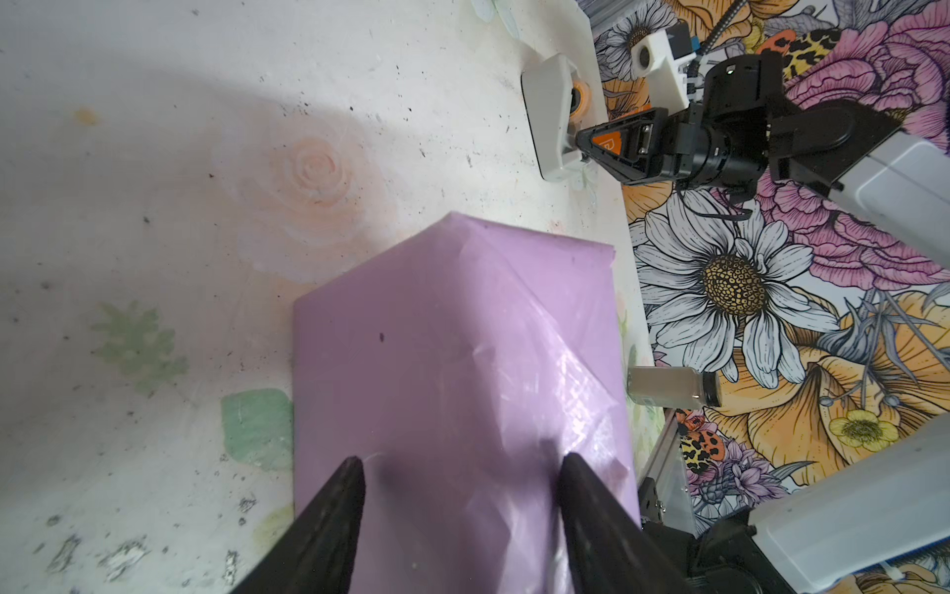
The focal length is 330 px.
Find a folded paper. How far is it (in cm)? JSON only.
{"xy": [451, 360], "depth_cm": 8.0}
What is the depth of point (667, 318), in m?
0.651
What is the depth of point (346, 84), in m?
0.212
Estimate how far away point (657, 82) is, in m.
0.358
